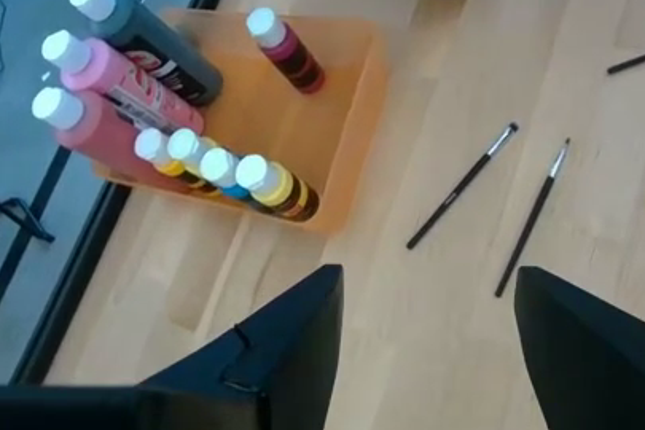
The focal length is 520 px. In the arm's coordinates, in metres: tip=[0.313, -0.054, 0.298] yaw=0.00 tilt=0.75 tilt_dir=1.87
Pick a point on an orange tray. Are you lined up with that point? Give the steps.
Orange tray: pixel (309, 131)
Spot straight below the gripper: (503, 363)
Offset right in the image ≈ -0.167 m
Offset up in the image ≈ 0.218 m
Image right, in the arm's axes = (cos(yaw), sin(yaw)) = (cos(0.00), sin(0.00)) = (1.000, 0.000)
Image up, in the arm's axes = (-sin(yaw), cos(yaw)) = (0.000, 1.000)
Move = offset right × image right + offset up × image up = -0.167 × (1.000, 0.000) + 0.218 × (0.000, 1.000) = (-0.167, 0.218) m
Goal = tip + move = (0.313, -0.054) + (-0.167, 0.218) = (0.146, 0.164) m
Length of the move = √((-0.167)² + 0.218²) = 0.275 m
Lined up (within 0.02 m)? 0.275 ≥ 0.02, so no
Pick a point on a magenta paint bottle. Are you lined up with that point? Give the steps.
Magenta paint bottle: pixel (97, 70)
Spot straight below the gripper: (503, 363)
Offset right in the image ≈ -0.298 m
Offset up in the image ≈ 0.224 m
Image right, in the arm's axes = (cos(yaw), sin(yaw)) = (cos(0.00), sin(0.00)) = (1.000, 0.000)
Image up, in the arm's axes = (-sin(yaw), cos(yaw)) = (0.000, 1.000)
Move = offset right × image right + offset up × image up = -0.298 × (1.000, 0.000) + 0.224 × (0.000, 1.000) = (-0.298, 0.224) m
Goal = tip + move = (0.313, -0.054) + (-0.298, 0.224) = (0.015, 0.170) m
Length of the move = √((-0.298)² + 0.224²) = 0.373 m
Lined up (within 0.02 m)? 0.373 ≥ 0.02, so no
